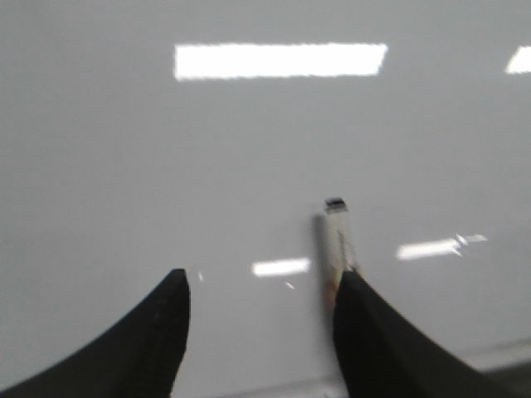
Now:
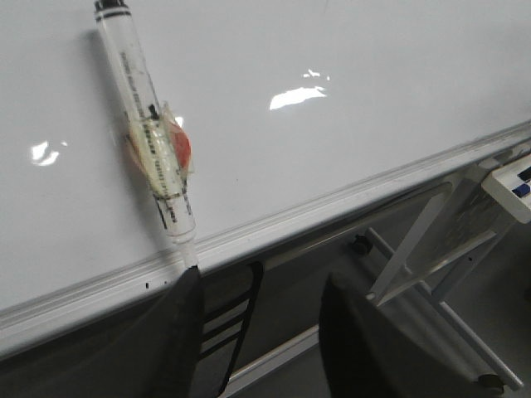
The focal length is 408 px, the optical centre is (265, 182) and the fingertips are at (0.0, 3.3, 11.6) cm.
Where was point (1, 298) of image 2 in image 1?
[251, 381]
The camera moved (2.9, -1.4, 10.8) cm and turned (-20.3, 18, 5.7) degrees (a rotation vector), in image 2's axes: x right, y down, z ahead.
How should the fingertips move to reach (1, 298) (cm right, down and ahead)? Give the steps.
Same point in image 1: (251, 381)
Lens distortion: small
Without the rotation = (251, 381) rotated by (20.3, -18, -5.7) degrees = (137, 234)
Shift in x = 137 - 1 = 136 px
Pixels from centre = 137 - 265 = -128 px
Depth = (focal length * move right - pixels from centre * move ahead) / shift = (408 * 2.9 - (-128) * 10.8) / 136 = (1183.2 - (-1382.4)) / 136 = 2565.6 / 136 = 18.9 cm
Right of the camera = (x - centre x) * depth / focal length = (1 - 265) * 18.9 / 408 = -12.2 cm
Down from the camera = (y - centre y) * depth / focal length = (298 - 182) * 18.9 / 408 = 5.4 cm
From the fingertips = (right, down, depth) - fingertips = (-12.2, 5.4, 18.9) - (0.0, 3.3, 11.6) = (-12.2, 2.1, 7.3) cm
Between the fingers? no
